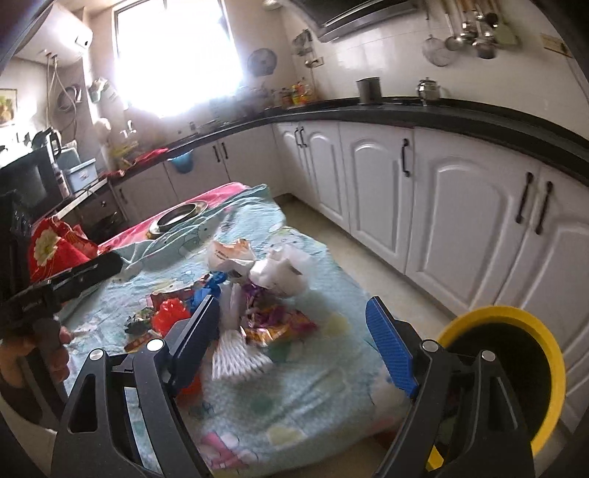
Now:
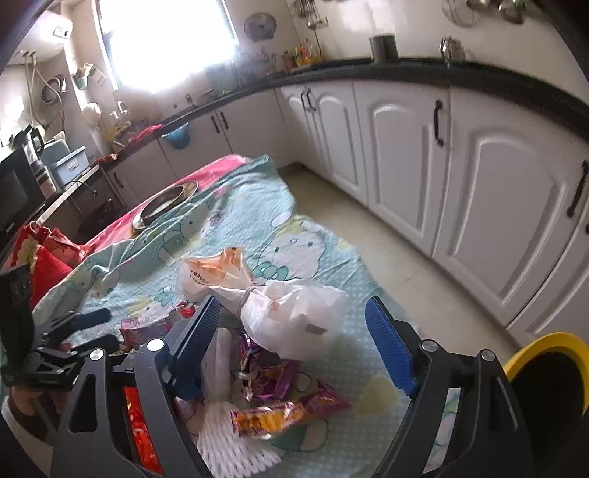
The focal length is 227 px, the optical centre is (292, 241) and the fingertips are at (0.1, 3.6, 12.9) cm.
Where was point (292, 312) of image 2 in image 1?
[282, 257]
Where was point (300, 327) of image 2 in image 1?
[286, 266]
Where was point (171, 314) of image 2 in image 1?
[195, 284]
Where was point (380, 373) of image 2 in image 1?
[339, 312]
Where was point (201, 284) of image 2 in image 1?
[222, 258]
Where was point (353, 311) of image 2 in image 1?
[322, 278]
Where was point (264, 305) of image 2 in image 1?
[267, 258]
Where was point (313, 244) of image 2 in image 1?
[297, 242]
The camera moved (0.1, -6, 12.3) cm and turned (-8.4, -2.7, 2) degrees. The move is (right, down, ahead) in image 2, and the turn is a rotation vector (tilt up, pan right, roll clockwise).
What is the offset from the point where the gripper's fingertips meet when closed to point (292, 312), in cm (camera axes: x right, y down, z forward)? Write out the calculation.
Same point in image 1: (282, 257)
Lens distortion: small
Without the rotation = (282, 257) rotated by (8.4, 2.7, -2) degrees = (293, 224)
Disparity in y = 224 - 312 = -88 px
Pixels from centre = 224 - 241 = -17 px
Depth = (focal length · move down - pixels from centre · move ahead) / disparity = (227 · (-6) - (-17) · 12.3) / (-88) = (-1362 - (-209.1)) / (-88) = -1152.9 / (-88) = 13.1 cm
Right of the camera ≈ 0.0 cm
Down from the camera ≈ 4.3 cm
From the fingertips = (right, down, depth) - fingertips = (0.0, 4.3, 13.1) - (0.1, 3.6, 12.9) = (-0.1, 0.7, 0.2) cm
Is that point where the fingertips would close? yes
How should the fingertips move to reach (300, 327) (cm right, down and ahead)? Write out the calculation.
Same point in image 1: (286, 266)
Lens distortion: small
Without the rotation = (286, 266) rotated by (8.4, 2.7, -2) degrees = (297, 233)
Disparity in y = 233 - 327 = -94 px
Pixels from centre = 233 - 241 = -8 px
Depth = (focal length · move down - pixels from centre · move ahead) / disparity = (227 · (-6) - (-8) · 12.3) / (-94) = (-1362 - (-98.4)) / (-94) = -1263.6 / (-94) = 13.4 cm
Right of the camera ≈ 0.5 cm
Down from the camera ≈ 5.4 cm
From the fingertips = (right, down, depth) - fingertips = (0.5, 5.4, 13.4) - (0.1, 3.6, 12.9) = (0.4, 1.8, 0.5) cm
Is that point where the fingertips would close? maybe
